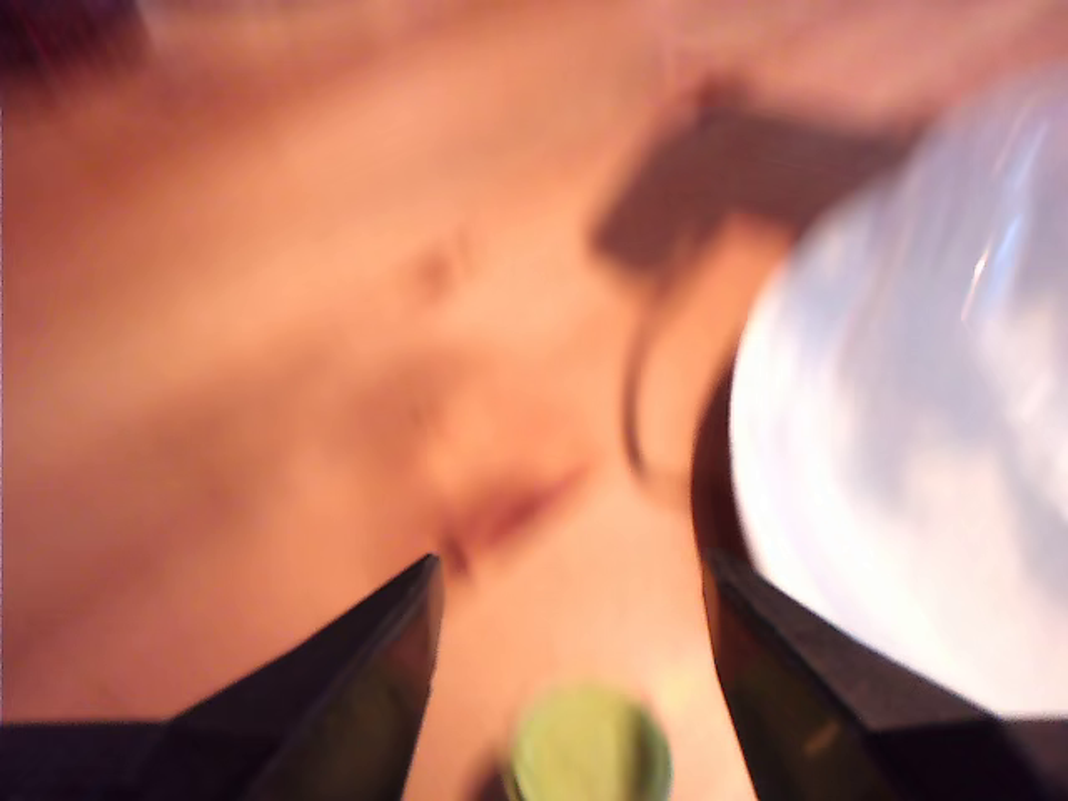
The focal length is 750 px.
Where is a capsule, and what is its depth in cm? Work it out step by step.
Position in the image: (588, 751)
Opposite edges: (511, 743), (668, 743)
Apparent span = 668 − 511 = 157 px
Real span ≈ 2.7 cm
Depth = focal length × real span ÷ apparent span = 750 × 2.7 ÷ 157 = 12.9 cm
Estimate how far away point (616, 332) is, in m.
0.226
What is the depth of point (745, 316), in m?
0.230
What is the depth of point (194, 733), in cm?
6.2
